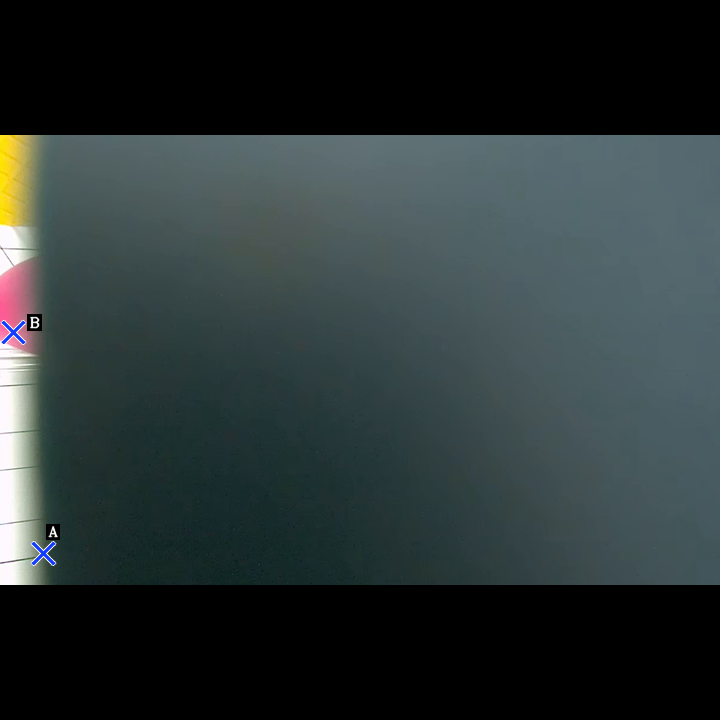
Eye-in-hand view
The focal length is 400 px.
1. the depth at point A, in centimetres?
3.0 centimeters
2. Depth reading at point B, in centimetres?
27.2 centimeters
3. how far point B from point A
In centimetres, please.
33.5 centimeters
